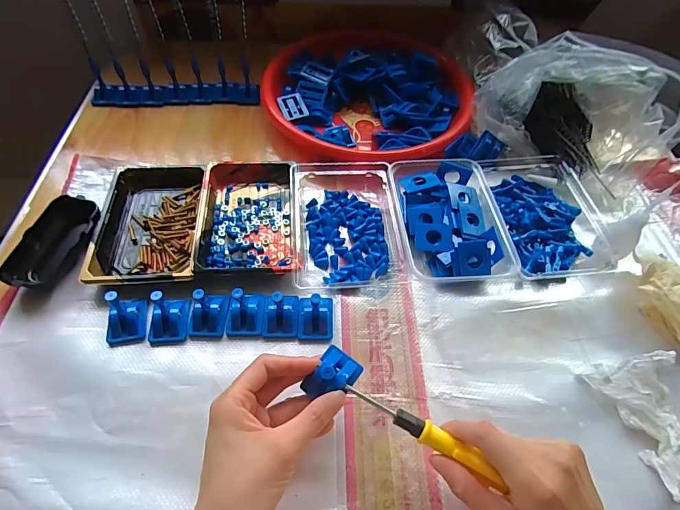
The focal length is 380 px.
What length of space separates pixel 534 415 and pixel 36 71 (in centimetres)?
150.5

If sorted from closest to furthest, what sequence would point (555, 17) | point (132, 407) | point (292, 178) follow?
point (132, 407), point (292, 178), point (555, 17)

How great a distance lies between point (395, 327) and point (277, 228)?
176mm

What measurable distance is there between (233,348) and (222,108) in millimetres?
384

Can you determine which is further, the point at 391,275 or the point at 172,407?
the point at 391,275

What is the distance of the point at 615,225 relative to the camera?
423mm

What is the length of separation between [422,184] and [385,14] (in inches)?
15.77

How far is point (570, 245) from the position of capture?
16.95 inches

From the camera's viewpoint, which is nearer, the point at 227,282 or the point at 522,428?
the point at 522,428

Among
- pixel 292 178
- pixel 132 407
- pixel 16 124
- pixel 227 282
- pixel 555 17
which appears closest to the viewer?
pixel 132 407

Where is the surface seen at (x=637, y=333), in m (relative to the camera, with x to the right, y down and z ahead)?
(0.300, 0.079, 0.387)

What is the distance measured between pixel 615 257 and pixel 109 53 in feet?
2.291

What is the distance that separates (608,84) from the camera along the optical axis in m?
0.514

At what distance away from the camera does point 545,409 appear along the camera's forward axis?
0.343 m

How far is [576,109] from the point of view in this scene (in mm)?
554

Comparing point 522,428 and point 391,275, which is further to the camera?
point 391,275

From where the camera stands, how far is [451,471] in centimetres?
27.3

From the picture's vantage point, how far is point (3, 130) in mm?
1124

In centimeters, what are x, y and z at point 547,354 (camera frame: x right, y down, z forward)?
(20.2, 9.7, 37.5)

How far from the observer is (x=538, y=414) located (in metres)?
0.340

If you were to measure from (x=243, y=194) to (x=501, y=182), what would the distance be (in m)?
0.328

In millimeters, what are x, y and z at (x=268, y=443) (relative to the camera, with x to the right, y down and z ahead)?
(-48, 127, 259)

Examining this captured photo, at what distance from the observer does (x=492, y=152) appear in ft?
1.669
